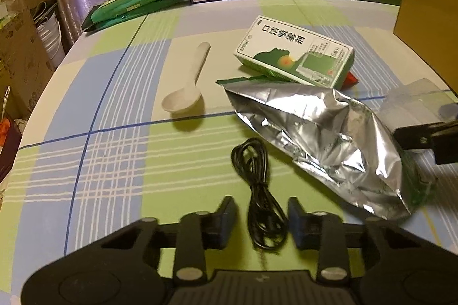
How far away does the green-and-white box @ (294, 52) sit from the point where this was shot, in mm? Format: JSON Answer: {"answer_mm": 228}
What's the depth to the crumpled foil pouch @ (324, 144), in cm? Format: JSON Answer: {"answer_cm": 17.4}
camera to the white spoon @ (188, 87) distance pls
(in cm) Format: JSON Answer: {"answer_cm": 24.8}
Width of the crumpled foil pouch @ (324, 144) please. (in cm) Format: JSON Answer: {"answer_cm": 6.4}
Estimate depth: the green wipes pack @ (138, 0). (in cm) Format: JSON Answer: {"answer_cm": 36.5}
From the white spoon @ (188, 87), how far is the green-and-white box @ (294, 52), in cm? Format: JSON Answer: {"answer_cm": 11.4}
